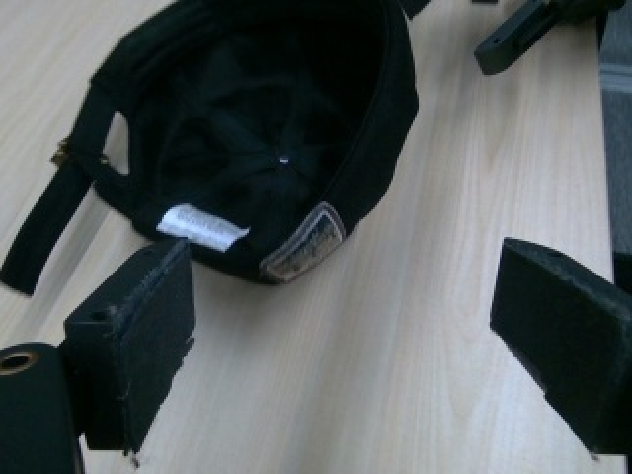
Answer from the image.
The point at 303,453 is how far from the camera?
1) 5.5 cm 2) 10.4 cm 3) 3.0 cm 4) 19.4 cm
4) 19.4 cm
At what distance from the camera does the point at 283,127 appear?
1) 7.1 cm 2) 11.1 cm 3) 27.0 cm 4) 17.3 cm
3) 27.0 cm
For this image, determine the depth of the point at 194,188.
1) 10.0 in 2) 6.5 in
1) 10.0 in
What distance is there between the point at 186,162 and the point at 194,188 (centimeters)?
1.9 cm
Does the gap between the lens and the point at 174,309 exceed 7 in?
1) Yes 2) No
2) No
